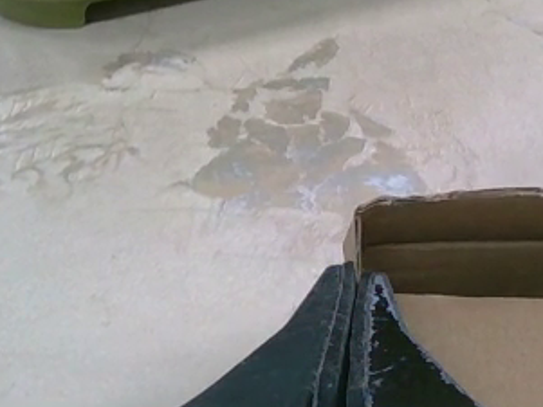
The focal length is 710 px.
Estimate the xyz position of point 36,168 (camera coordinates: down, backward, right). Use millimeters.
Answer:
(-16, -334, -102)

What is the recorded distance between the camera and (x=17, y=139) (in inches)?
13.49

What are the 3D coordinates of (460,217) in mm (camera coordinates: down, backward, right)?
(3, -150, 41)

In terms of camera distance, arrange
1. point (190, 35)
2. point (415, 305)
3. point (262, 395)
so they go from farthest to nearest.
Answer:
1. point (190, 35)
2. point (415, 305)
3. point (262, 395)

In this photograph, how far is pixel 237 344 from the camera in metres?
0.285

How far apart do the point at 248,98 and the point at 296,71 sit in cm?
3.0

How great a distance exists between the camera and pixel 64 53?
37.2 cm

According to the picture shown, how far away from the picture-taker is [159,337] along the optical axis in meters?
0.288

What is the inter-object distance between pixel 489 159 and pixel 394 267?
19.3 cm

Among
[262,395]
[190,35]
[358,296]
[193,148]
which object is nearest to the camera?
[262,395]

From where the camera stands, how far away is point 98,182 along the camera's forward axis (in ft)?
1.079

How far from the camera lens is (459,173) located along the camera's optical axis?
32.6 cm

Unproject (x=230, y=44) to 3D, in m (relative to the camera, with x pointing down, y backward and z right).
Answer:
(-0.083, -0.374, -0.021)

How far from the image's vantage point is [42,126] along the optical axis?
13.63 inches

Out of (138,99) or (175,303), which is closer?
(175,303)

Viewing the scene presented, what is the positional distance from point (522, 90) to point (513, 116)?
19 mm

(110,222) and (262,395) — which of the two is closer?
(262,395)

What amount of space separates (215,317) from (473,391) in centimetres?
16.5

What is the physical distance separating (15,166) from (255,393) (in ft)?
0.895

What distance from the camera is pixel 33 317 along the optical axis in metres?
0.295

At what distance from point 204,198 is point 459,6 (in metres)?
0.187

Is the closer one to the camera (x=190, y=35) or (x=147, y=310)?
(x=147, y=310)

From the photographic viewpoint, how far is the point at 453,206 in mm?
149
